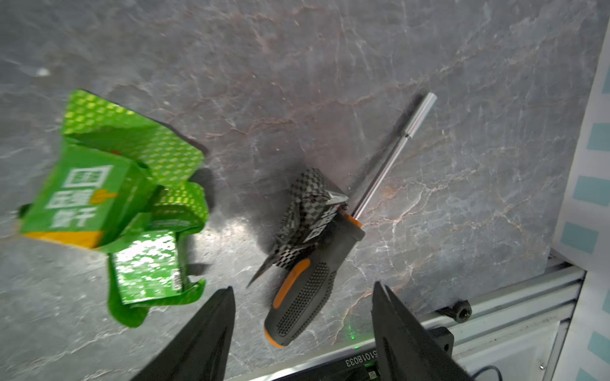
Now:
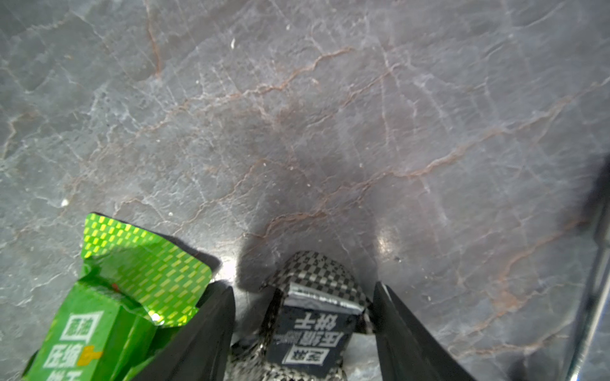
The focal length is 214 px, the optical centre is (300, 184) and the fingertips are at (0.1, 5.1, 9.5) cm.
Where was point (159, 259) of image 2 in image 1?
[158, 137]
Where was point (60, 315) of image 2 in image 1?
[59, 169]
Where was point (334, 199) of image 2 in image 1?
[299, 112]
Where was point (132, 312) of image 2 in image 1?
[140, 170]
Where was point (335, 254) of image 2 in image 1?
[296, 153]
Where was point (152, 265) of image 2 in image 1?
[151, 141]
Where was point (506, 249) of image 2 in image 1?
[390, 159]
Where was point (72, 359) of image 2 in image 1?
[83, 199]
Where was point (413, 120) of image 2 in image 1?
[352, 68]
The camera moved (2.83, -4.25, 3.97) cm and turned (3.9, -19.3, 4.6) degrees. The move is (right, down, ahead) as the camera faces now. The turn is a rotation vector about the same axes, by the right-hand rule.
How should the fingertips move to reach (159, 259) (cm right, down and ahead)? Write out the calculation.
Same point in image 1: (158, 137)
Lens distortion: small, but non-square pixels can throw off triangulation
Estimated depth: about 9.8 cm
Right of the camera: about -6.5 cm
Down from the camera: about 3.2 cm
Offset = (right, down, depth) - fingertips = (-6.5, 3.2, 9.8) - (0.1, 5.1, 9.5) = (-6.6, -1.9, 0.3) cm
Between the fingers? no
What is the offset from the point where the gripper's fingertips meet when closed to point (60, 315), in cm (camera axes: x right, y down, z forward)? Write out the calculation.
Same point in image 1: (59, 169)
Lens distortion: small
With the camera's turn undone = (59, 169) rotated by (-3.9, 19.3, -4.6) degrees = (181, 198)
Disparity in x = 181 - 60 = 121 px
Pixels from centre = 181 - 300 = -119 px
Depth = (focal length * move right - pixels from centre * move ahead) / disparity = (214 * 2.83 - (-119) * 3.97) / 121 = (605.62 - (-472.43)) / 121 = 1078.05 / 121 = 8.9 cm
Right of the camera: about -10.1 cm
Down from the camera: about 5.1 cm
Offset = (right, down, depth) - fingertips = (-10.1, 5.1, 8.9) - (0.1, 5.1, 9.5) = (-10.2, 0.0, -0.6) cm
Between the fingers? no
